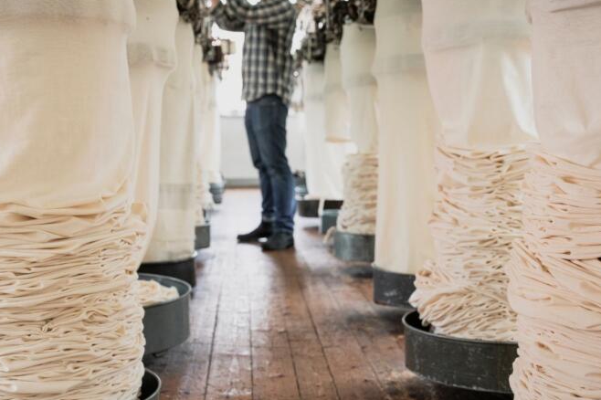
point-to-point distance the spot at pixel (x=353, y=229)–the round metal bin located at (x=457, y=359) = 2.70 metres.
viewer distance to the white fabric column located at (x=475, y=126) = 4.52 metres.
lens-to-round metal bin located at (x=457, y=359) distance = 4.38 metres.
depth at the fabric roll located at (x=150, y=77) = 4.93 metres.
